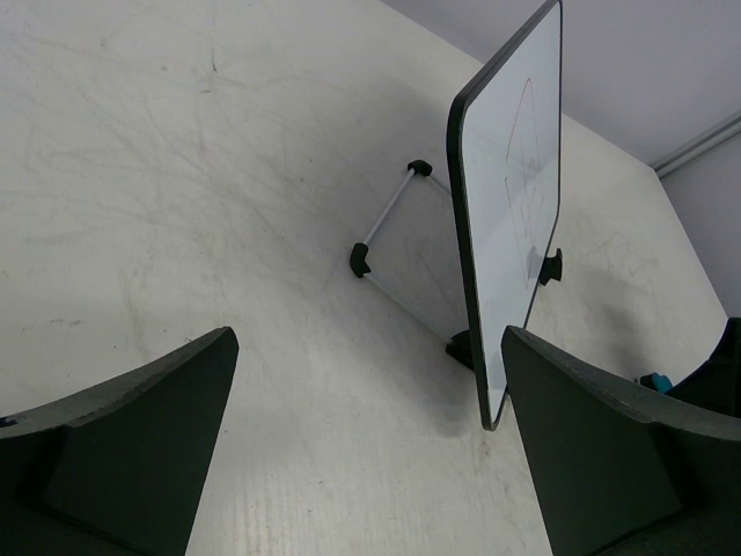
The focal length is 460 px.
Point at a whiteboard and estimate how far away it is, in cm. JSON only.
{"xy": [505, 115], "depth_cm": 24.1}
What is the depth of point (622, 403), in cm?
8.5
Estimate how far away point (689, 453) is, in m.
0.06
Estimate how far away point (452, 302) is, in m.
0.36
